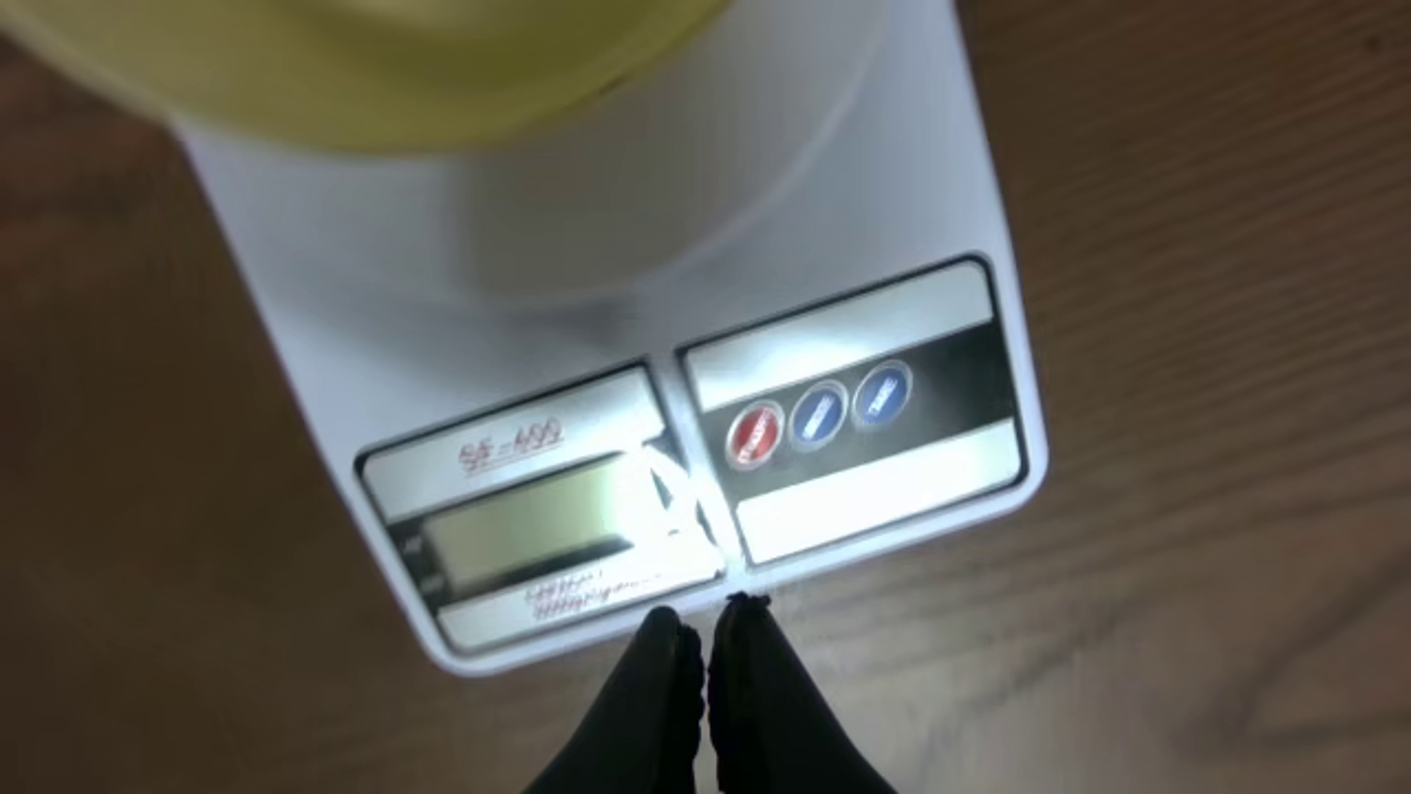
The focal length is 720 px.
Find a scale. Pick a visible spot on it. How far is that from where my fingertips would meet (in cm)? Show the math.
Where the fingertips would meet: at (703, 651), depth ≈ 9.5 cm
Scale: at (688, 433), depth ≈ 15.6 cm
Ahead = object depth - fingertip depth = 15.6 - 9.5 = 6.1 cm
Right of the fingertips ≈ -0.4 cm
Down from the fingertips ≈ -2.6 cm
Straight-line distance = √(ahead² + right² + down²) = √(6.1² + (-0.4)² + (-2.6)²) = 6.6 cm
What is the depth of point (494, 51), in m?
0.119
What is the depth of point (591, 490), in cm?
15.8
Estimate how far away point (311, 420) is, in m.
0.151
